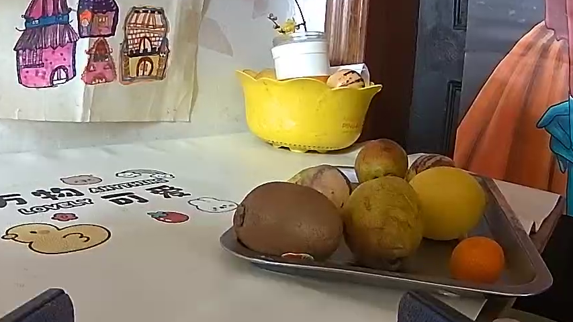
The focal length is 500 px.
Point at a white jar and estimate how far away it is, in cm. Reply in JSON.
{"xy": [301, 56], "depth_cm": 66.9}
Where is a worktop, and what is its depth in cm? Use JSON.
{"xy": [163, 314], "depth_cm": 22.8}
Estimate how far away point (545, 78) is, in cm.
77.0
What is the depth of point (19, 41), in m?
0.50
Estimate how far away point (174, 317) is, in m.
0.23
